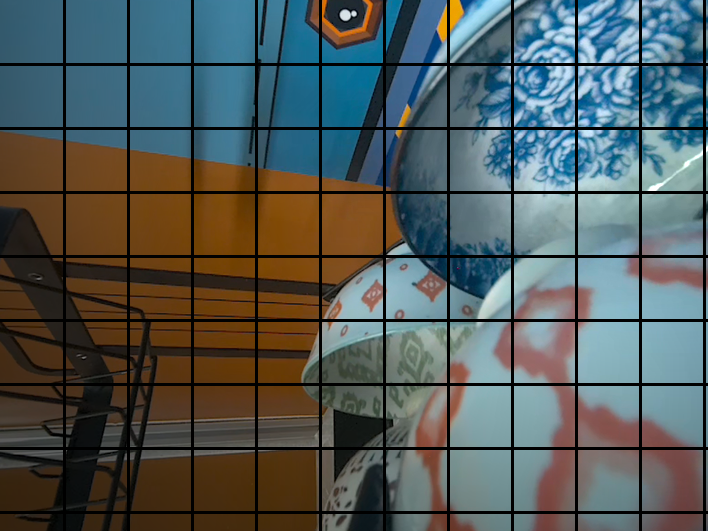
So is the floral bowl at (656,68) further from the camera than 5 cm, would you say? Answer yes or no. Yes
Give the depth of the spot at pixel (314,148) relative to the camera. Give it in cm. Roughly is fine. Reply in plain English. 35 cm or so.
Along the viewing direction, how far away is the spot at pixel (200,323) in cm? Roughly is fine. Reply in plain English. The camera is 57 cm from the spot at pixel (200,323).
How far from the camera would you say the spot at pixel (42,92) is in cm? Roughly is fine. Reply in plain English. Maybe 30 cm.
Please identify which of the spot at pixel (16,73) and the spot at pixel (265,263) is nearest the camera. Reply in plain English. The closer one is the spot at pixel (16,73).
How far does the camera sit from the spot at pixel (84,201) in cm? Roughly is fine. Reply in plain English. Depth: 39 cm.
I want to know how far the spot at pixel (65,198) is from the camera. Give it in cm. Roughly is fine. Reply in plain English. About 38 cm.
